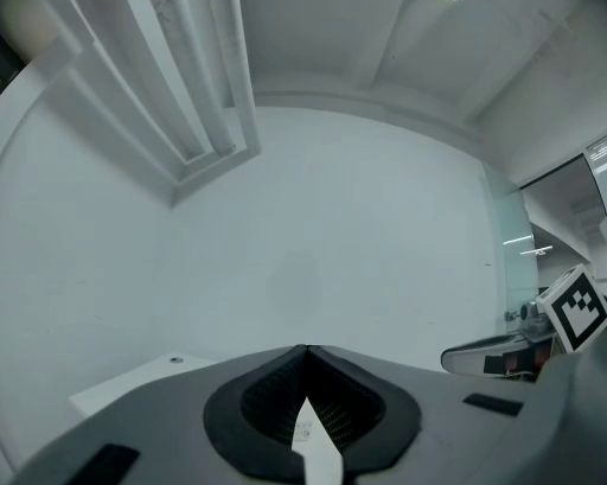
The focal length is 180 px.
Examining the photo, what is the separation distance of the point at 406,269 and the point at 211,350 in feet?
3.896

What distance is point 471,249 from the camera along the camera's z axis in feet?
3.383

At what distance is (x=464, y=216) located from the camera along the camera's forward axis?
3.613 ft

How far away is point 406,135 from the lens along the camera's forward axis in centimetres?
127.3

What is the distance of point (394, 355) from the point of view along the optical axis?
32.53 inches

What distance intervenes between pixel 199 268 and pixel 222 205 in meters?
0.389

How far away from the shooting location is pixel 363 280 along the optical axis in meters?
0.935

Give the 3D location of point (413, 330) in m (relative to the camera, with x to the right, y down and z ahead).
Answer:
(0.640, 0.501, 0.869)

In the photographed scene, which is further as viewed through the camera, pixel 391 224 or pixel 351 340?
pixel 391 224

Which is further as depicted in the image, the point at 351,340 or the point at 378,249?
the point at 378,249

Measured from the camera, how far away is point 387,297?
91.6cm

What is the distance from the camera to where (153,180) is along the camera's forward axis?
0.819 m

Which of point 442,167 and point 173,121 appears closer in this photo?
point 173,121

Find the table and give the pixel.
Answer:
(126, 389)

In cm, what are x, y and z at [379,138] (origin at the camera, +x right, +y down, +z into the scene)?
(58.3, -81.5, 123.3)

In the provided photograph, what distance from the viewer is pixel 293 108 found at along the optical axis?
1274 mm

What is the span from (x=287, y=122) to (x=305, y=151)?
0.321m

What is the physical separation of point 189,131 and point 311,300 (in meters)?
1.263
